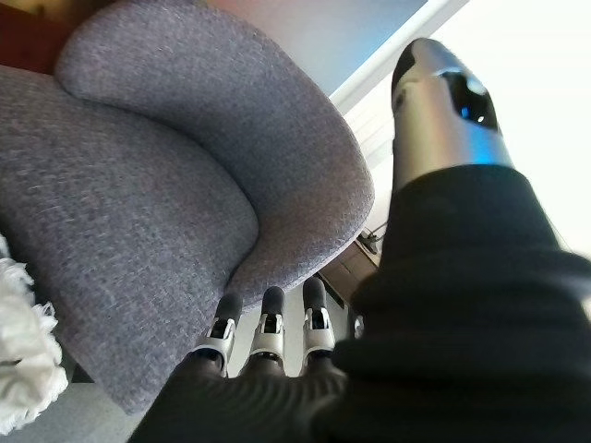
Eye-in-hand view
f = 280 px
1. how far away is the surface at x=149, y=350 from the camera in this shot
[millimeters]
Estimated at 405 millimeters.
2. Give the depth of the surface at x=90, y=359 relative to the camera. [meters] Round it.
Roughly 0.43 meters from the viewpoint.
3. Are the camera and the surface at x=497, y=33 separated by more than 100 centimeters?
Yes.
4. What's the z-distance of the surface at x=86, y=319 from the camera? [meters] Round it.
Maybe 0.40 meters.
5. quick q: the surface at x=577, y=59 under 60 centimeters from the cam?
No.
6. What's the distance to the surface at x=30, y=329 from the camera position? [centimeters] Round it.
It's 33 centimeters away.
